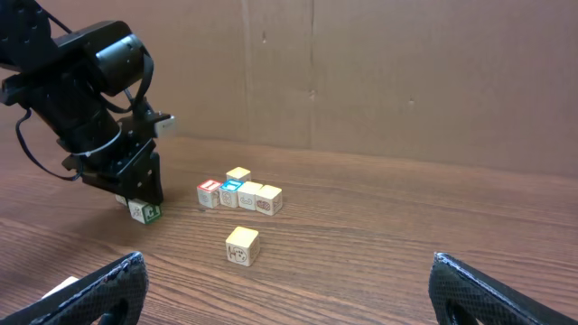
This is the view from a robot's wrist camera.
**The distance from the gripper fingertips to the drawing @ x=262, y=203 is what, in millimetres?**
340 mm.

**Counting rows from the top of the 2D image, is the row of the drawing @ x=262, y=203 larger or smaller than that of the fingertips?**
Smaller.

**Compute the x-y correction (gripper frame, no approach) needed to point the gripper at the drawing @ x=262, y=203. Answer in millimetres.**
Left 38 mm, down 164 mm.

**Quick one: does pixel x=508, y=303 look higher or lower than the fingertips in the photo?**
Lower.

